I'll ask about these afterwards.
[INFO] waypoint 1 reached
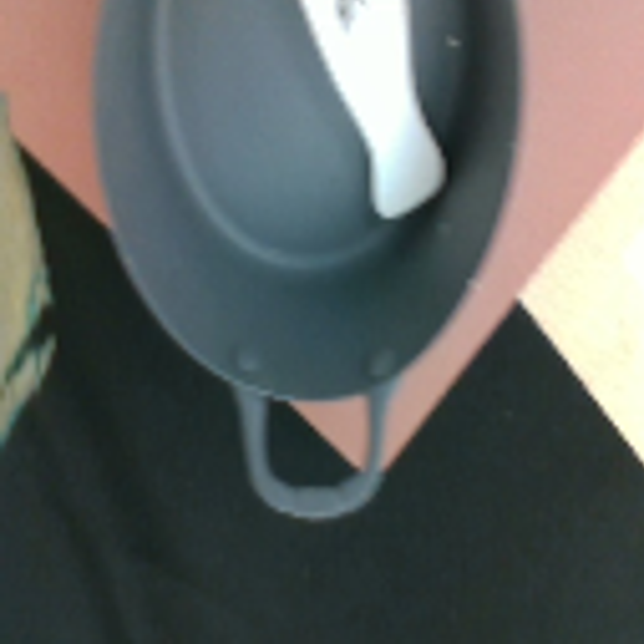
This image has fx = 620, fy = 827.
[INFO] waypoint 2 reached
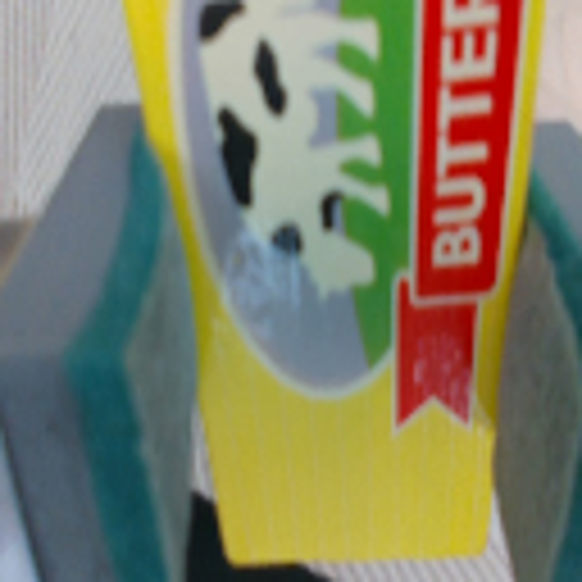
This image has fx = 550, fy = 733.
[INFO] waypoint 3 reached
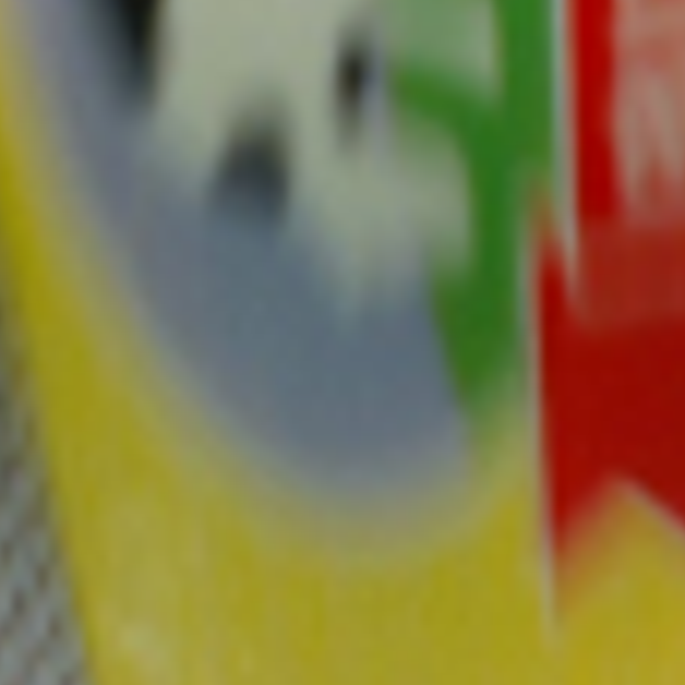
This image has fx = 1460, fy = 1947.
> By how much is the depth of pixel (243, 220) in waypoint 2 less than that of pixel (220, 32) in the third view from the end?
15.9 cm.
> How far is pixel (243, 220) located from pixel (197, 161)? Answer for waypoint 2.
0.8 cm.
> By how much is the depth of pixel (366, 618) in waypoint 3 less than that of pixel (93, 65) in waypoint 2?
8.4 cm.
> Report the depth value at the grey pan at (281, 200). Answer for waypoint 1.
24.5 cm.
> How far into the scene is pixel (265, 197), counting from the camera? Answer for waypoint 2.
6.6 cm.
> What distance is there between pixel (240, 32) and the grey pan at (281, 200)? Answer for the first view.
4.8 cm.
